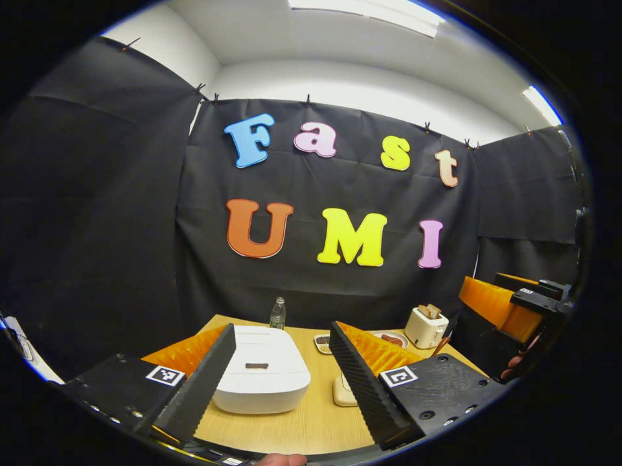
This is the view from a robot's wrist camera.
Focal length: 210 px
(1) When you look at this picture and think about how far things are from the camera, which would you say is nearer, the point at column 224, row 291 or the brown spoon handle @ column 440, row 345?
Solution: brown spoon handle @ column 440, row 345
(2) How far does the camera sit from the small dark button @ column 256, row 366? Use m. Roughly is fine. Digits only.
Solution: 0.33
(3) Report the depth value at the point at column 151, row 304. Use m. Roughly is fine. Digits only.
Solution: 0.69
(4) What's the straight distance from the small dark button @ column 256, row 366 over to the brown spoon handle @ column 440, row 345? Use m. Roughly is fine. Digits only.
Solution: 0.53
(5) Given 0.6 m, is the point at column 256, row 232 nearer the camera than that? True or false?
Solution: False
(6) Guess how far the point at column 291, row 308 is from the lens. Use m. Roughly is fine. Digits only.
Solution: 0.93
(7) How far off is the point at column 407, row 177 from whoever took this picture? Use m. Roughly is fine. Digits only.
Solution: 0.98
